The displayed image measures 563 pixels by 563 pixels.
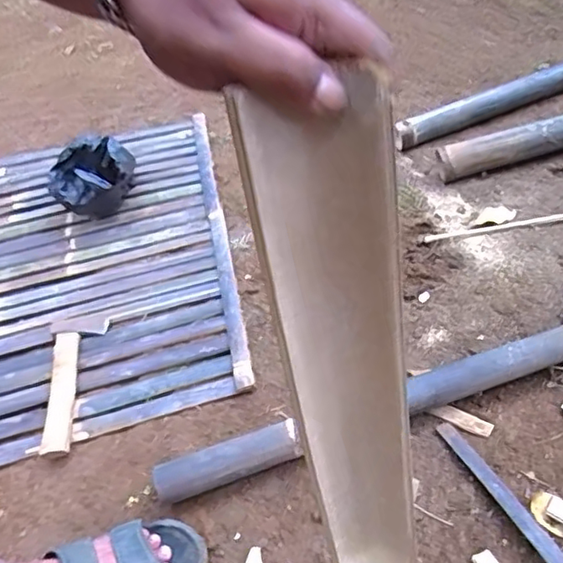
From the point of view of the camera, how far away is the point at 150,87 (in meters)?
1.784

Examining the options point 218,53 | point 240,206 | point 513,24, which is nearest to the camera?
point 218,53

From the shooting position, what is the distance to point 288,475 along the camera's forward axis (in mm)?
829

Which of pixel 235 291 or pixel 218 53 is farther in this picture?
pixel 235 291

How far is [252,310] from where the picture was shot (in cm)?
107.3

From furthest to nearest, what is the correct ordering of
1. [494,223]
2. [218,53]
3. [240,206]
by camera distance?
[240,206]
[494,223]
[218,53]

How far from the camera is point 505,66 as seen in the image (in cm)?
153.5

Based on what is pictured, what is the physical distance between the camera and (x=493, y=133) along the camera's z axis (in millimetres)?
1215

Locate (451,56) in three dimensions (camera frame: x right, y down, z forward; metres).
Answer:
(0.472, -0.621, 1.614)

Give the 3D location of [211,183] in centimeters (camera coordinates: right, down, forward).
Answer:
(-14.5, -21.2, 135.9)

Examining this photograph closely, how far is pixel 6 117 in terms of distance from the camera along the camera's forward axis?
180.0 centimetres

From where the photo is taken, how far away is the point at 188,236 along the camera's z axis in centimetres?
124.3

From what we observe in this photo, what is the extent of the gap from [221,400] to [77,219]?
2.009ft

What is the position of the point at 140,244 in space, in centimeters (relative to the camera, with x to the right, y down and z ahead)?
(-27.4, -7.2, 126.4)

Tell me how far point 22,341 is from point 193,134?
66.6cm

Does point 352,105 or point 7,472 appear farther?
point 7,472

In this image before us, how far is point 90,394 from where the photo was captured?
1005 mm

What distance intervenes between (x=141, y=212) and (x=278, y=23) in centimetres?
112.1

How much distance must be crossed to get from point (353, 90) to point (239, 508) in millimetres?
678

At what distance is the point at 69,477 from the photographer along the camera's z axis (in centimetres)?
91.1

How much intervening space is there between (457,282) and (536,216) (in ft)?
0.804

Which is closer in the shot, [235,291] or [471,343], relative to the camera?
[471,343]

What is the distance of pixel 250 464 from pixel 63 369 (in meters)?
0.401
